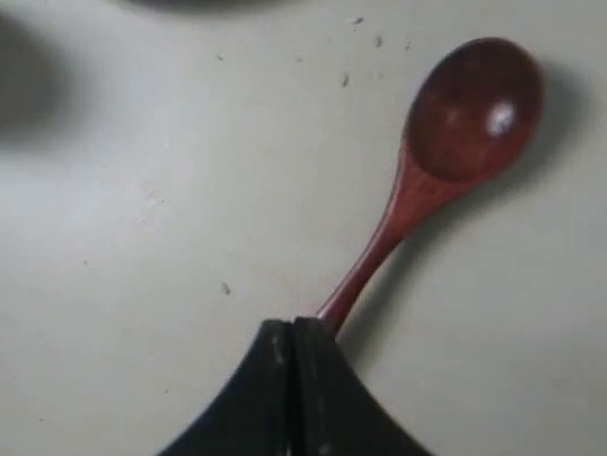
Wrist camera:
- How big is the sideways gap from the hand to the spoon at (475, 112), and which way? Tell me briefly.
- It's 6.0 centimetres to the right.
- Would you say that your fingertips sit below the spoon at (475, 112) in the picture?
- Yes.
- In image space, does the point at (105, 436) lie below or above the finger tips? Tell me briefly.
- In the image, the point at (105, 436) is below the finger tips.
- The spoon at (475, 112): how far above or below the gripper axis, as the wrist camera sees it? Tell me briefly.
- Looks like 3.8 centimetres up.
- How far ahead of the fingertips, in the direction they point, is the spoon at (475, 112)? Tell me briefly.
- Looks like 8.2 centimetres.
